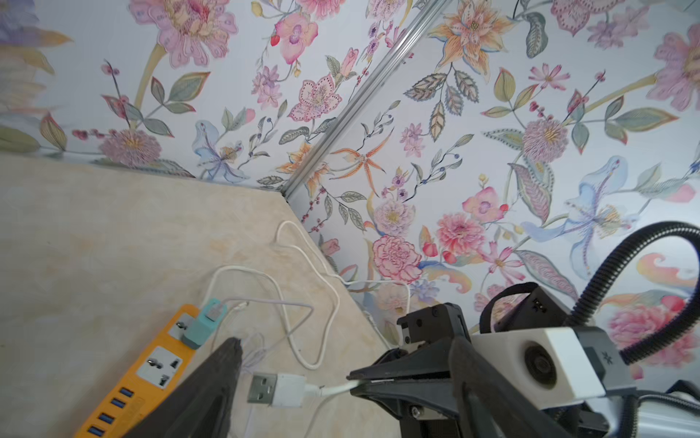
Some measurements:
> If a conveyor moved the orange power strip sideways until it reached the gripper, would it carry the orange power strip left or right in the camera image?
[A] right [B] left
A
> If the image centre were the origin and the x-axis pointed right, would the orange power strip's x value be negative or positive?
[A] negative [B] positive
A
> In the camera's view, shifting the gripper which way, left or right, would narrow the sideways gap to the teal adapter?
[A] right [B] left
B
> To line up the gripper with the teal adapter, which way, right or left, should the teal adapter be moved in the camera's view?
[A] left [B] right
B
